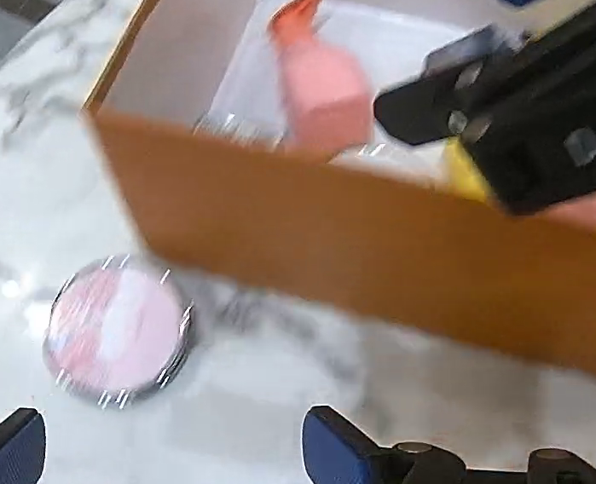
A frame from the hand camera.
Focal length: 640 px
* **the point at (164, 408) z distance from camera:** 27.3 centimetres
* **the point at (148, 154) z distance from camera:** 22.0 centimetres
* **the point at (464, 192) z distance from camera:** 18.8 centimetres
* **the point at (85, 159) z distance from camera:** 33.8 centimetres
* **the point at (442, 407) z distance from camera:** 27.4 centimetres
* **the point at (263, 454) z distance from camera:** 26.4 centimetres
